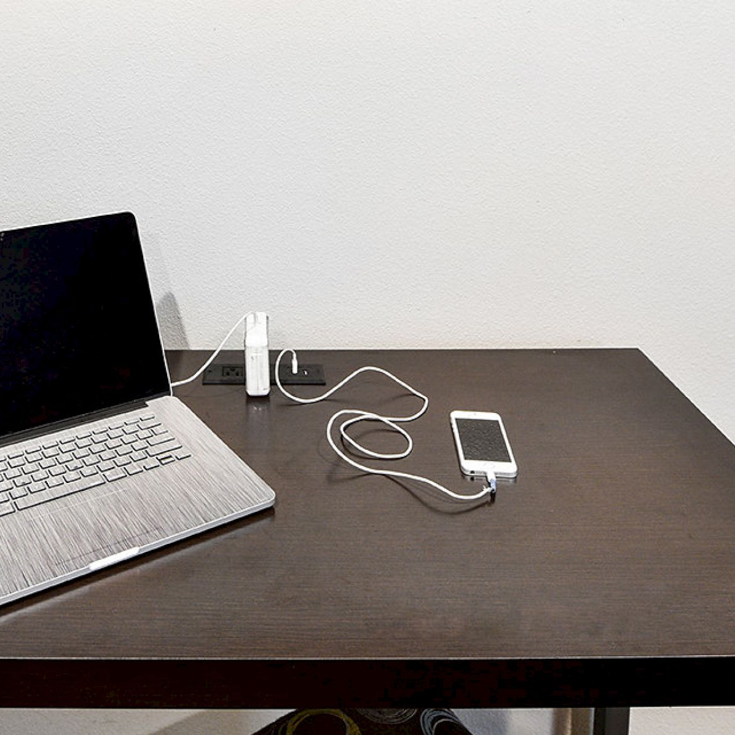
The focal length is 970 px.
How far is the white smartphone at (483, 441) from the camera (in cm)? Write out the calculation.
Edges: (482, 411), (482, 478)
Actual size across the view ≈ 6.7 cm
Size in pixels = 478 - 411 = 67 px
Distance from the camera = focal length · actual size / size in pixels = 970 · 6.7 / 67 = 97.0 cm
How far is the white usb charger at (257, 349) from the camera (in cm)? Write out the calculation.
Edges: (256, 311), (258, 397)
Actual size across the view ≈ 9.6 cm
Size in pixels = √((258 - 256)² + (397 - 311)²) = 86 px
Distance from the camera = focal length · actual size / size in pixels = 970 · 9.6 / 86 = 108.3 cm
